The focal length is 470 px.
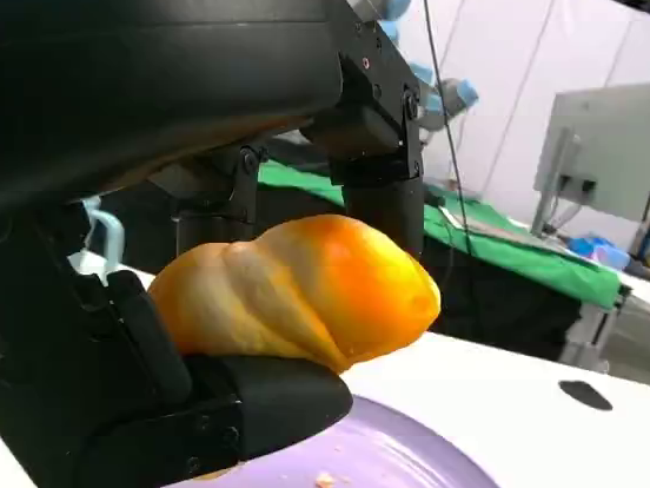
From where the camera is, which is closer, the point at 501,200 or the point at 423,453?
the point at 423,453

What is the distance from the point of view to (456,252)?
82.7 centimetres

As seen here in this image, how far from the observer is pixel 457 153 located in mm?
1995

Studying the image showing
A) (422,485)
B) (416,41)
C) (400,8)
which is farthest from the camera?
(416,41)

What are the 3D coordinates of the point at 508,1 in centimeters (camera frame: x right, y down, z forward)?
(76.7, -102.1, 186.4)

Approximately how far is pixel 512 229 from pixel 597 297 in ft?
1.090

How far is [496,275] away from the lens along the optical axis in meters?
0.836

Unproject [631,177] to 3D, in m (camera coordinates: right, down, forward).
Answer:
(0.814, -0.177, 1.175)

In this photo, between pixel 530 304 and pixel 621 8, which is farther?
pixel 621 8

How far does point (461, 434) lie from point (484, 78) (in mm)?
1882

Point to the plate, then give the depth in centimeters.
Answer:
(379, 469), 28.4 centimeters

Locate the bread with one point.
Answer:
[303,288]

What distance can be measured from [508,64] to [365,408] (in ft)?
6.510

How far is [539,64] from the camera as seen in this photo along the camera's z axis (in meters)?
1.930

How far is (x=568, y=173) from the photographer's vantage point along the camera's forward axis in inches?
55.57

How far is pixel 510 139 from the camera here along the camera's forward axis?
1.997m

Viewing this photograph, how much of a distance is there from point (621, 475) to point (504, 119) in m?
1.856

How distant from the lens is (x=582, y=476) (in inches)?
13.68

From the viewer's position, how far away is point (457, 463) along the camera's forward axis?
281 mm
